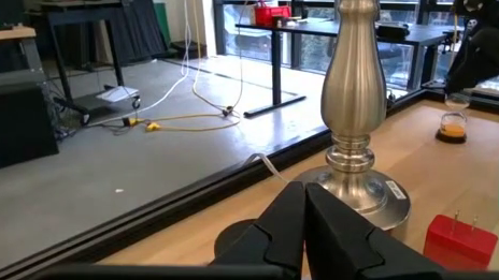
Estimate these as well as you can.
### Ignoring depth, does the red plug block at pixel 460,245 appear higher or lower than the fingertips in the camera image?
lower

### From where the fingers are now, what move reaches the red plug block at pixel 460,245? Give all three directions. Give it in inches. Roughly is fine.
right: 5 inches, down: 4 inches and forward: 5 inches

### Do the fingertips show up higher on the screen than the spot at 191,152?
no

